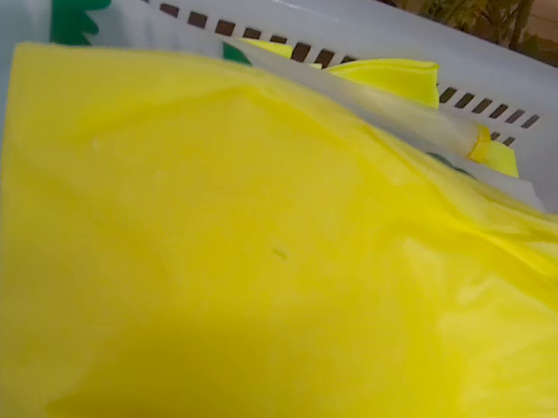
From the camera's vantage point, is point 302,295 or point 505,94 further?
point 505,94

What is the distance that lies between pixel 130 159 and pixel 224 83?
0.027 m

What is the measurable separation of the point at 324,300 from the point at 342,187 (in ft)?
0.083

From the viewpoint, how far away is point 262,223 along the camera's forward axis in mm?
107

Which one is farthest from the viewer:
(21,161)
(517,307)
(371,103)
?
(371,103)

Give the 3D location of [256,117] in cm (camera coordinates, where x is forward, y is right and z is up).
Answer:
(11.0, -0.6, 1.8)

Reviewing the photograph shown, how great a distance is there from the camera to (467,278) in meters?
0.124

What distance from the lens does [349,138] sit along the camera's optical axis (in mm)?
117

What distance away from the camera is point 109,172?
97 mm

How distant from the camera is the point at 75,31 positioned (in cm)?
11.3

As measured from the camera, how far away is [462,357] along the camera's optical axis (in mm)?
123

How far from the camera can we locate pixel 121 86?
3.98 inches

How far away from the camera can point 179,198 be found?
101 millimetres

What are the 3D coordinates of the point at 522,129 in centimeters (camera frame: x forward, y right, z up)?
(24.3, 11.2, 3.2)

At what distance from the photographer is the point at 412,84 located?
7.73 inches

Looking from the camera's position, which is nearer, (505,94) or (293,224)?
(293,224)

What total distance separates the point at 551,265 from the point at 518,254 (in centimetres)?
1.1

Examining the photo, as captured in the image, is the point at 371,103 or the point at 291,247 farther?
the point at 371,103

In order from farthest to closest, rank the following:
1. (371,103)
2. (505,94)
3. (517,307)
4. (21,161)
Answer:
(505,94) → (371,103) → (517,307) → (21,161)

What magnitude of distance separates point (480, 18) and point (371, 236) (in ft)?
0.816

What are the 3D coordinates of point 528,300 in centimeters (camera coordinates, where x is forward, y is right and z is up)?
(12.8, 6.5, -2.4)

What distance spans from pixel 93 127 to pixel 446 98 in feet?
0.533

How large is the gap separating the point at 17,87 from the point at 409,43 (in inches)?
5.60
